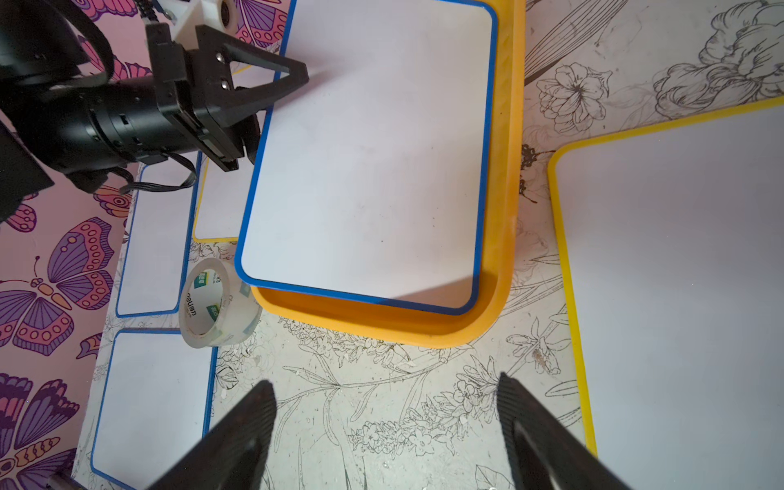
Input: so where's the tape roll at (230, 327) relative to the camera? x, y, z please, in centimetres, axes x right, y down, z forward.
Output: (-18.7, 9.9, 33.3)
